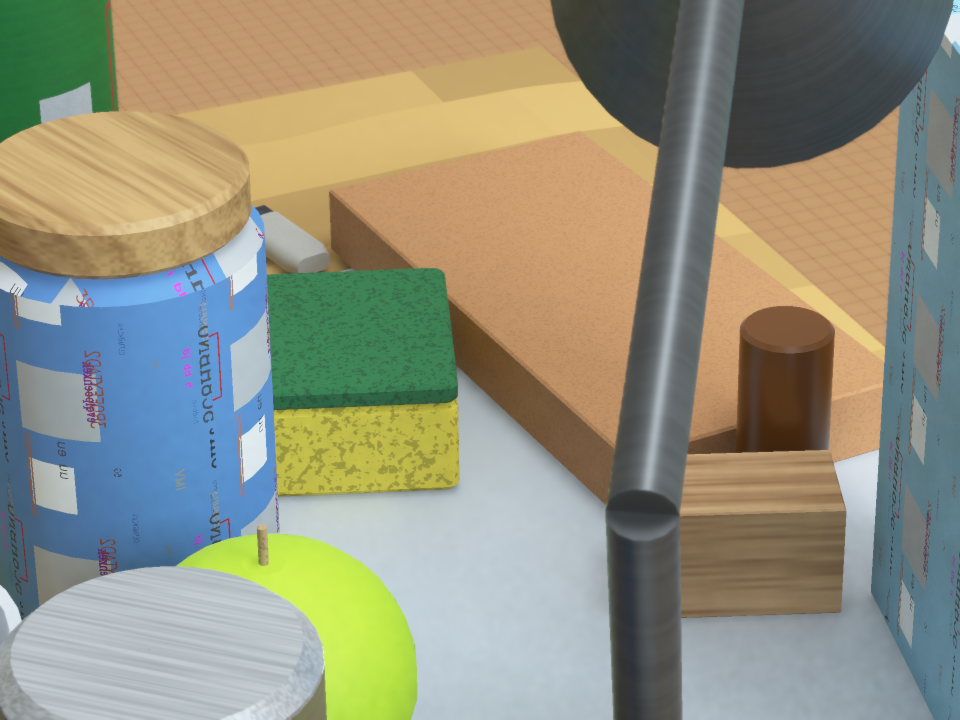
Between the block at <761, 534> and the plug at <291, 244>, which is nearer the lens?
block
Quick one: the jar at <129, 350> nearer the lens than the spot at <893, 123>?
Yes.
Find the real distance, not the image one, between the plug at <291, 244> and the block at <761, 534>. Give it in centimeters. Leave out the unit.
25.3
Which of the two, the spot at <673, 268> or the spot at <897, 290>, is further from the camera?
spot at <897, 290>
